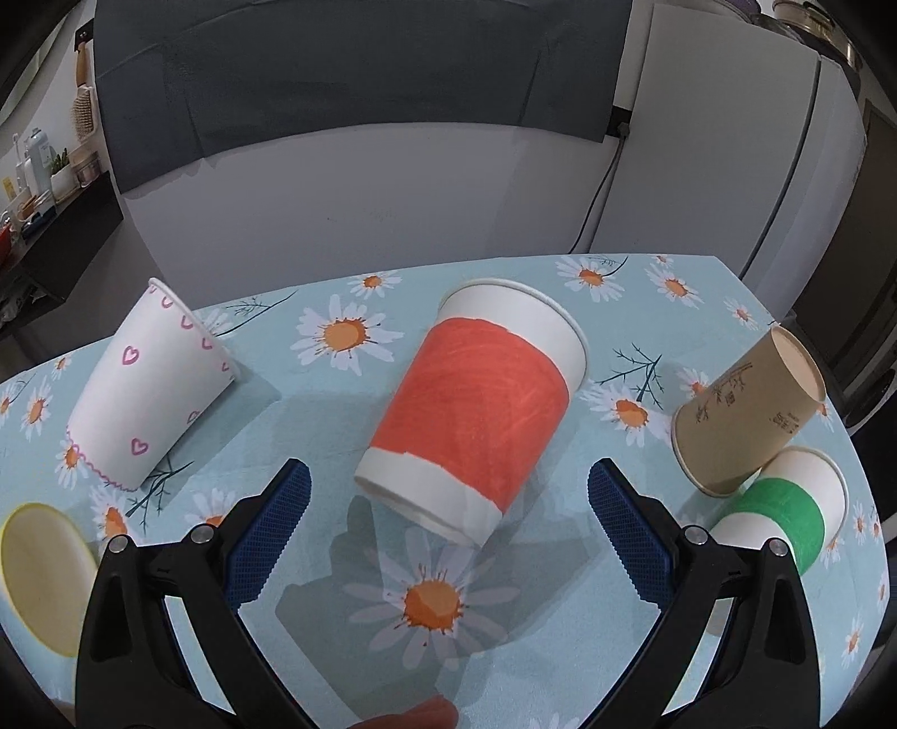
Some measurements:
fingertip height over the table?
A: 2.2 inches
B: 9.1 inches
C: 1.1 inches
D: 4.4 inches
C: 1.1 inches
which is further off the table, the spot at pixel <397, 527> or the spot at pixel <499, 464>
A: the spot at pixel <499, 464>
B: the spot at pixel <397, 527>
A: the spot at pixel <499, 464>
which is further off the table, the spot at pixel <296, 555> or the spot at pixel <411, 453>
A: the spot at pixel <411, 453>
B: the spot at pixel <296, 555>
A: the spot at pixel <411, 453>
